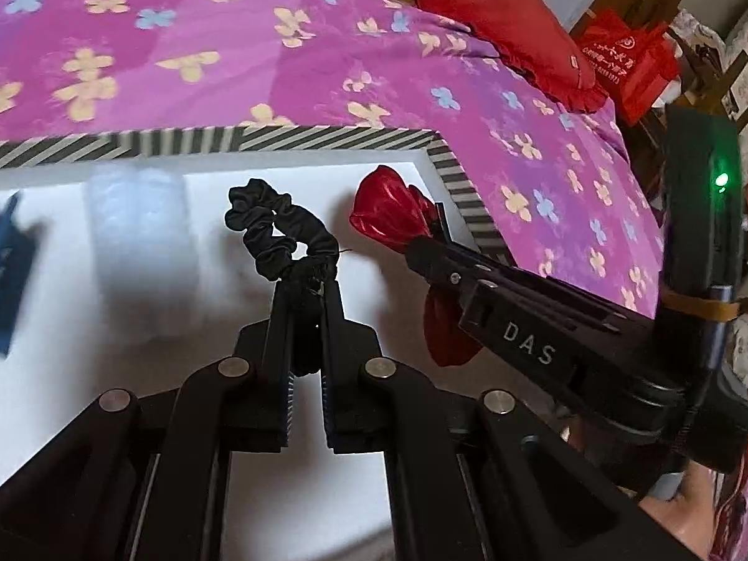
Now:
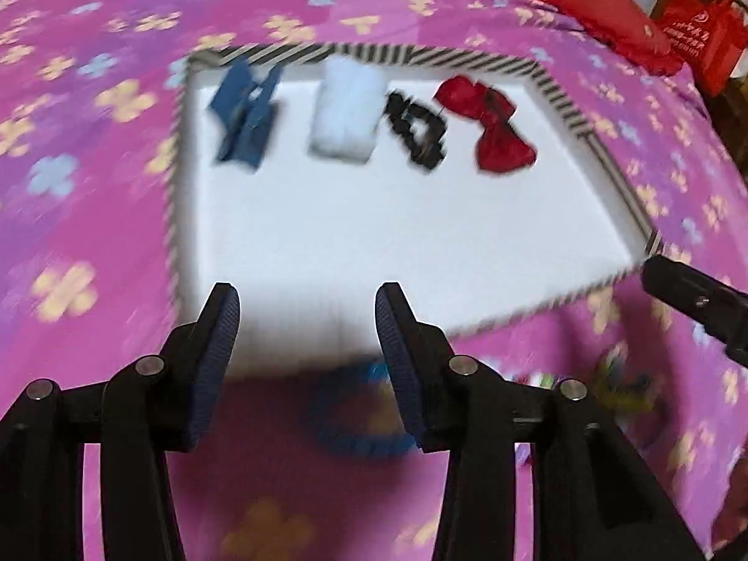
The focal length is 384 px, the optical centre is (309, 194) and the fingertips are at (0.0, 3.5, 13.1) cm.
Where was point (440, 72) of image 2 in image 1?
[297, 155]
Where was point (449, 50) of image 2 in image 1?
[304, 128]
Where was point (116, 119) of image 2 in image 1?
out of view
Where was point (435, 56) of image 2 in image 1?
[281, 137]
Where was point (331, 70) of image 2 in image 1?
[100, 186]
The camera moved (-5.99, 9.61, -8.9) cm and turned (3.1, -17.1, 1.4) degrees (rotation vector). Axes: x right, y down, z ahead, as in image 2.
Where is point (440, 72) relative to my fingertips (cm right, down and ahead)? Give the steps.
Same point in image 1: (297, 155)
Lens distortion: too large to triangulate
Estimated depth ≈ 31.5 cm
Right of the camera ≈ 11.7 cm
Down from the camera ≈ -10.8 cm
Offset = (right, down, depth) − fingertips = (11.7, -10.8, 31.5) − (0.0, 3.5, 13.1) = (11.7, -14.3, 18.4) cm
Between the fingers? no
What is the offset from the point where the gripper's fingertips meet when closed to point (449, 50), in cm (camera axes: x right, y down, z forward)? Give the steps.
Same point in image 1: (304, 128)
Lens distortion: too large to triangulate
Estimated depth ≈ 29.9 cm
Right of the camera ≈ 12.2 cm
Down from the camera ≈ -12.4 cm
Offset = (right, down, depth) − fingertips = (12.2, -12.4, 29.9) − (0.0, 3.5, 13.1) = (12.2, -15.9, 16.8) cm
Between the fingers? no
